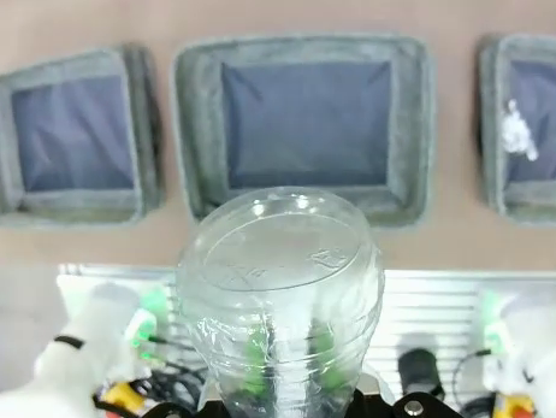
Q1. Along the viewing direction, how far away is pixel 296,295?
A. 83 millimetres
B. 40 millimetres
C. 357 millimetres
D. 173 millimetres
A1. A.

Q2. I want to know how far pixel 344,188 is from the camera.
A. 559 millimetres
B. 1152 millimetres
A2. A.

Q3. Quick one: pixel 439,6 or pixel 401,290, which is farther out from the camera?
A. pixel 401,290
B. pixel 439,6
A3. A.

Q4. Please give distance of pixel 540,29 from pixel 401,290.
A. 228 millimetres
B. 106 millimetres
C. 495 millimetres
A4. C.

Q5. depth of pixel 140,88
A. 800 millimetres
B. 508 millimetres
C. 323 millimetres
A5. B.

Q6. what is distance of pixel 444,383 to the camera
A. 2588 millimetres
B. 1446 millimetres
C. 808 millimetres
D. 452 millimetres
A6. C.

